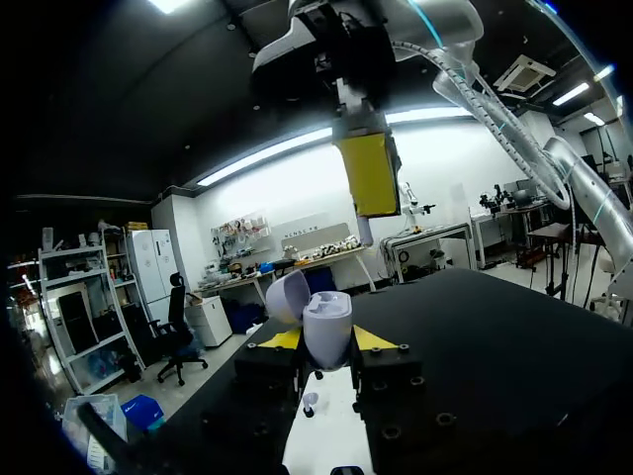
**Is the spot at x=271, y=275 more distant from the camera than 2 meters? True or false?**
True

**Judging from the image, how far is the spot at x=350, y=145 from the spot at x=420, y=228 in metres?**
2.77

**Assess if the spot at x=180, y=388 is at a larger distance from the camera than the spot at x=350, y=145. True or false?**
True

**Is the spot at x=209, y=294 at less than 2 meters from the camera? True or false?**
False

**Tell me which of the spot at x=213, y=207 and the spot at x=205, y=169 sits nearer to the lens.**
spot at x=205, y=169

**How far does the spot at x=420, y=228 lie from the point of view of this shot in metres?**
2.58

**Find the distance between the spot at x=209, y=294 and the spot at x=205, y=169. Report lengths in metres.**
2.08

